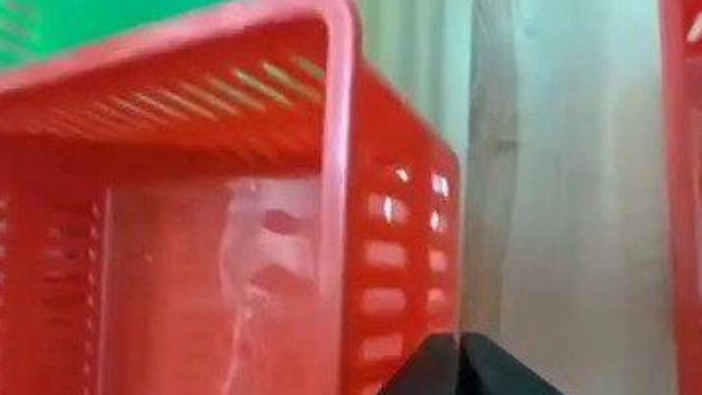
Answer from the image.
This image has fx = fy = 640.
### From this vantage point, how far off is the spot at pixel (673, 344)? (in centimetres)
Depth: 18.0 cm.

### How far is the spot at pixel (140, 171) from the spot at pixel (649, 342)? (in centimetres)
Just about 17.2 cm.

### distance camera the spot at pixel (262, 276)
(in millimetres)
Maybe 207 mm.

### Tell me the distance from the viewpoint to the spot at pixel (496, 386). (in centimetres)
Roughly 7.9 cm from the viewpoint.

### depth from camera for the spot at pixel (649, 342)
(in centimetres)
Roughly 18.2 cm from the viewpoint.

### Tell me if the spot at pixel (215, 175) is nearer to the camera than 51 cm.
Yes

